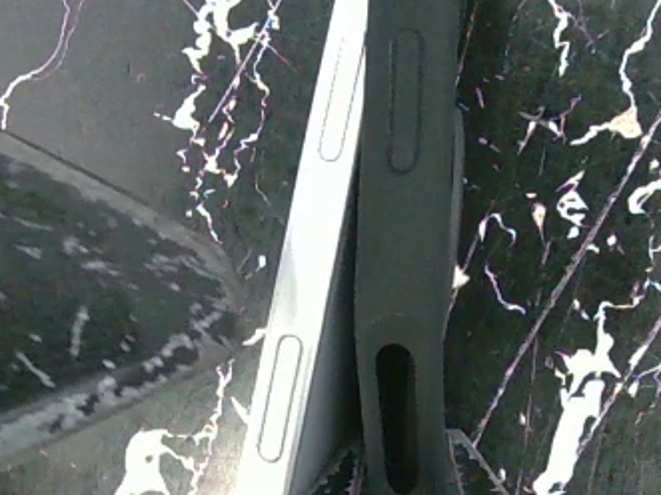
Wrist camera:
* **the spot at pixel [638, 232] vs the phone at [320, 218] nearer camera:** the phone at [320, 218]
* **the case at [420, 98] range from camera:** 10.1 centimeters
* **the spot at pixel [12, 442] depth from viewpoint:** 6.7 centimeters
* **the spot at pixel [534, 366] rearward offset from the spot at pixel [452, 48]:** 6.6 centimeters
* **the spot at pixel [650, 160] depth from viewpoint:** 16.2 centimeters
